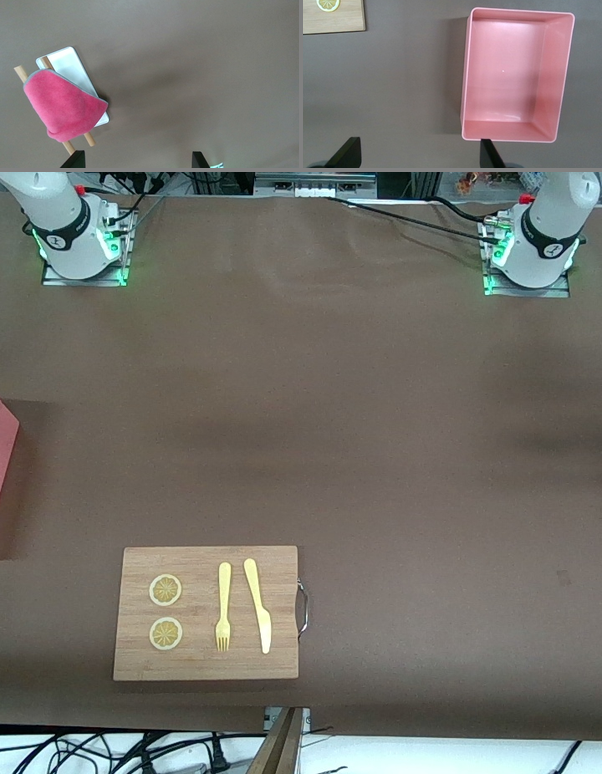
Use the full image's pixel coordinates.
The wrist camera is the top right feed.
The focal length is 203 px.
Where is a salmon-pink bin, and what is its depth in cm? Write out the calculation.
Pixel: (467, 73)
Edge pixels: (512, 141), (521, 10)
Span in the image = √((521 − 512)² + (141 − 10)²) = 131 px
Actual span ≈ 32.2 cm
Depth = focal length × actual span / span in the image = 203 × 32.2 / 131 = 49.9 cm
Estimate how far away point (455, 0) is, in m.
0.54
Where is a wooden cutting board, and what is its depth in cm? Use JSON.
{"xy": [325, 23], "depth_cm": 54.0}
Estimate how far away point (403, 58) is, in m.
0.57
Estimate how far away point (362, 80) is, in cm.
57.5
